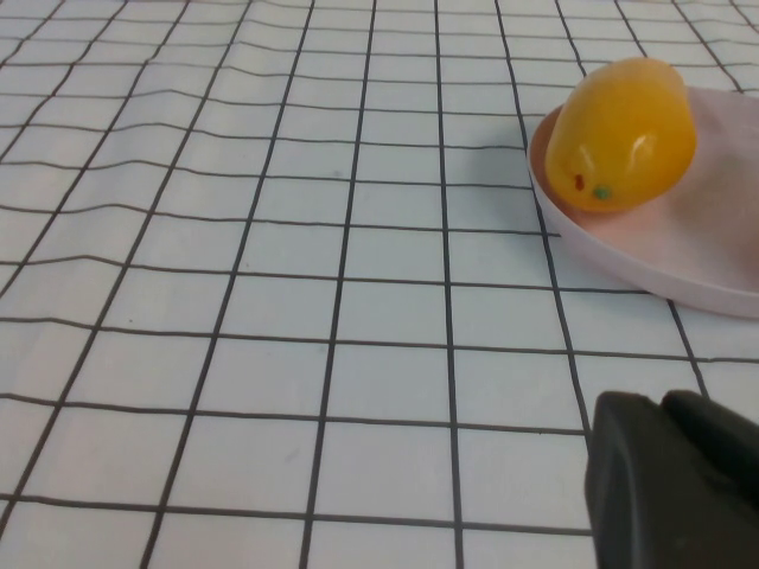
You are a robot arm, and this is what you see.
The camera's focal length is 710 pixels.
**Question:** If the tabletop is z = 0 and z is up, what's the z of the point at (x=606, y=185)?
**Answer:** About 3.4 cm

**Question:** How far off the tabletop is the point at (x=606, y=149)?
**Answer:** About 4.7 cm

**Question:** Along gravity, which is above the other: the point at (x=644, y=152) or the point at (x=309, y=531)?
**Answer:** The point at (x=644, y=152)

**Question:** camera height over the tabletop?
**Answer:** About 20.9 cm

